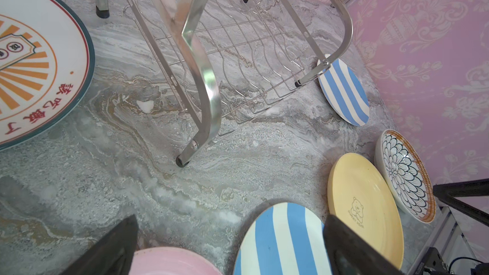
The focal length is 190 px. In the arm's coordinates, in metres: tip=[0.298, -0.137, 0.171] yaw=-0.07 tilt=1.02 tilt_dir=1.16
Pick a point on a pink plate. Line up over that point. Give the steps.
Pink plate: pixel (167, 268)
Spot straight below the gripper: (165, 221)
Gap right in the image ≈ 0.006 m
Gap up in the image ≈ -0.040 m
Image right, in the arm's axes = (cos(yaw), sin(yaw)) = (cos(-0.07), sin(-0.07)) = (0.998, -0.070)
Image up, in the arm's axes = (-sin(yaw), cos(yaw)) = (0.070, 0.998)
Move = gap right * image right + gap up * image up = 0.006 * (0.998, -0.070) + (-0.040) * (0.070, 0.998) = (0.003, -0.040) m
Target = tip + move = (0.298, -0.137) + (0.003, -0.040) = (0.301, -0.177) m
Length of the move = sqrt(0.003^2 + (-0.040)^2) = 0.040 m
Lined up before moving (within 0.02 m)? 0.040 >= 0.02, so no
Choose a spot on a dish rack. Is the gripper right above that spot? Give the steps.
Dish rack: pixel (220, 29)
Spot straight below the gripper: (165, 221)
Gap right in the image ≈ 0.060 m
Gap up in the image ≈ 0.320 m
Image right, in the arm's axes = (cos(yaw), sin(yaw)) = (cos(-0.07), sin(-0.07)) = (0.998, -0.070)
Image up, in the arm's axes = (-sin(yaw), cos(yaw)) = (0.070, 0.998)
Move = gap right * image right + gap up * image up = 0.060 * (0.998, -0.070) + 0.320 * (0.070, 0.998) = (0.082, 0.315) m
Target = tip + move = (0.298, -0.137) + (0.082, 0.315) = (0.380, 0.178) m
Length of the move = sqrt(0.082^2 + 0.315^2) = 0.325 m
Lined up (within 0.02 m)? 0.325 >= 0.02, so no
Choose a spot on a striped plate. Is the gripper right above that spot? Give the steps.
Striped plate: pixel (282, 261)
Spot straight below the gripper: (165, 221)
Gap right in the image ≈ 0.166 m
Gap up in the image ≈ -0.048 m
Image right, in the arm's axes = (cos(yaw), sin(yaw)) = (cos(-0.07), sin(-0.07)) = (0.998, -0.070)
Image up, in the arm's axes = (-sin(yaw), cos(yaw)) = (0.070, 0.998)
Move = gap right * image right + gap up * image up = 0.166 * (0.998, -0.070) + (-0.048) * (0.070, 0.998) = (0.162, -0.060) m
Target = tip + move = (0.298, -0.137) + (0.162, -0.060) = (0.460, -0.197) m
Length of the move = sqrt(0.162^2 + (-0.060)^2) = 0.173 m
Lined up (within 0.02 m)? 0.173 >= 0.02, so no
